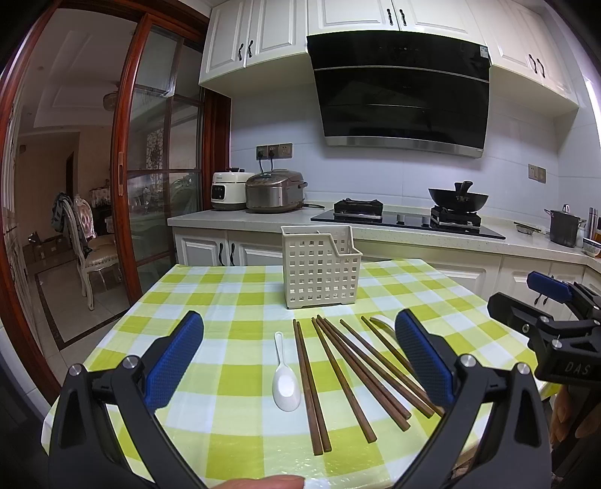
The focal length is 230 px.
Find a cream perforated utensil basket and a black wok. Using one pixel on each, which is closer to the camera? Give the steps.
Cream perforated utensil basket: at (322, 260), depth ≈ 41.8 cm
Black wok: at (458, 201), depth ≈ 77.3 cm
Comparison: 41.8 < 77.3
Closer to the camera: cream perforated utensil basket
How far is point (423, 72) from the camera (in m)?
0.737
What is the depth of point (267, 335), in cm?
35.6
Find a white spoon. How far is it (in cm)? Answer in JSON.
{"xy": [284, 386], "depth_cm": 23.5}
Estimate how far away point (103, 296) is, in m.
1.732
